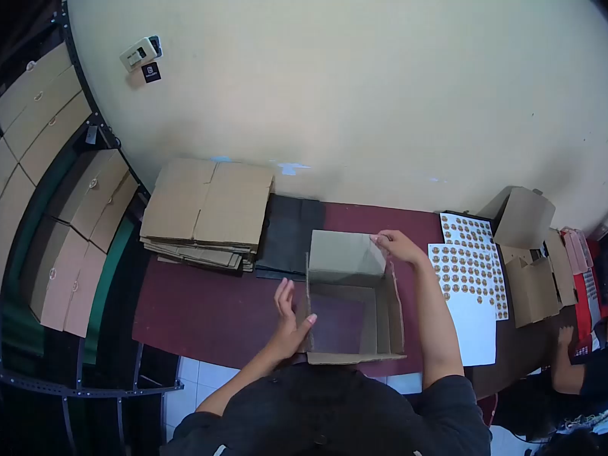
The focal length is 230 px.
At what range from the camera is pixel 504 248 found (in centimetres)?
80.2

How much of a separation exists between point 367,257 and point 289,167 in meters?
0.427

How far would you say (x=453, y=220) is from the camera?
2.848ft

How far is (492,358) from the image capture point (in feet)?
1.754

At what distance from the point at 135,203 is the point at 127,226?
141 millimetres

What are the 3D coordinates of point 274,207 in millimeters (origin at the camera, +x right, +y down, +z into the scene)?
(-108, -77, 857)

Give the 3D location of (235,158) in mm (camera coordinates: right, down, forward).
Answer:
(-244, -247, 781)

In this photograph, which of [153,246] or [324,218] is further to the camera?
[324,218]

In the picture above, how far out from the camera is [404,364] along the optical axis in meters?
0.593

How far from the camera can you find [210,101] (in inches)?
28.96

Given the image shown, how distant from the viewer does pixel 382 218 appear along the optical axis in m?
0.900

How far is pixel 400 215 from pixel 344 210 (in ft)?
0.790

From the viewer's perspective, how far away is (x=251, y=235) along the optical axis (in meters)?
0.612

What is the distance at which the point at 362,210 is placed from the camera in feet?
2.995

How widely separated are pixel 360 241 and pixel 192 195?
1.742 feet

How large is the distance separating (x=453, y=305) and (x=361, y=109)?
0.756 metres

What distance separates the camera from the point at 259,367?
14.61 inches

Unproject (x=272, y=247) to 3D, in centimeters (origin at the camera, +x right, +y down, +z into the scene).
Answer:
(-10.7, 6.4, 77.7)

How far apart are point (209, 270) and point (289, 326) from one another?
0.420 m
